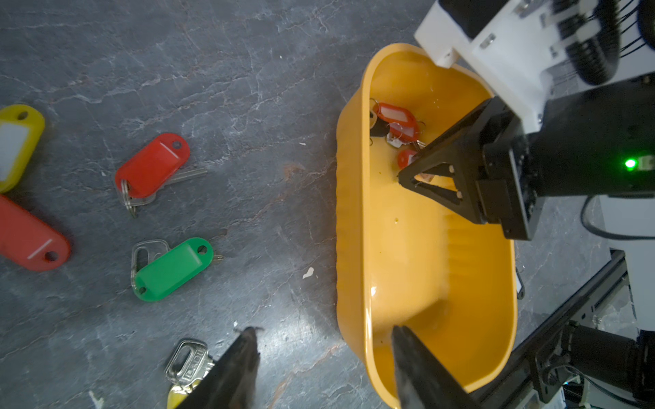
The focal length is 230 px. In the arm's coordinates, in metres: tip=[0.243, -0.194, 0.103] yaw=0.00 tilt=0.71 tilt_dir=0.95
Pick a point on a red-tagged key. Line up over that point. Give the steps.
Red-tagged key: pixel (158, 161)
Where the gripper would land: (271, 285)
Gap right in the image ~ -0.077 m
Gap up in the image ~ 0.085 m
Image right, in the arm's axes = (cos(yaw), sin(yaw)) = (cos(0.00), sin(0.00)) = (1.000, 0.000)
Image up, in the arm's axes = (-sin(yaw), cos(yaw)) = (0.000, 1.000)
Move = gap right * image right + gap up * image up = -0.077 * (1.000, 0.000) + 0.085 * (0.000, 1.000) = (-0.077, 0.085) m
Target = tip + move = (0.243, -0.194) + (-0.077, 0.085) = (0.166, -0.109) m
Distance to move = sqrt((-0.077)**2 + 0.085**2) = 0.115 m
Lined up before the move (within 0.02 m)? 0.115 >= 0.02, so no
